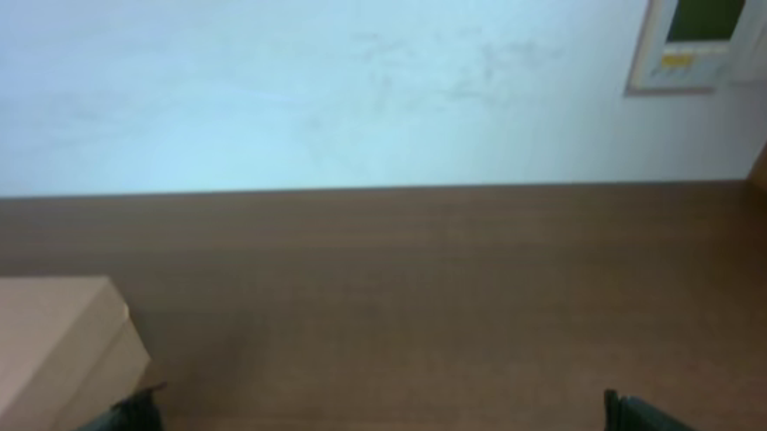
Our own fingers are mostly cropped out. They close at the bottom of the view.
[request] How far in front of the end effector tip, along its axis, is the box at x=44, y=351? (in meters)
[reply] About 0.160 metres
[request] teleop check: sideways distance from claw to the box? (in meters)
[reply] Left 0.218 metres
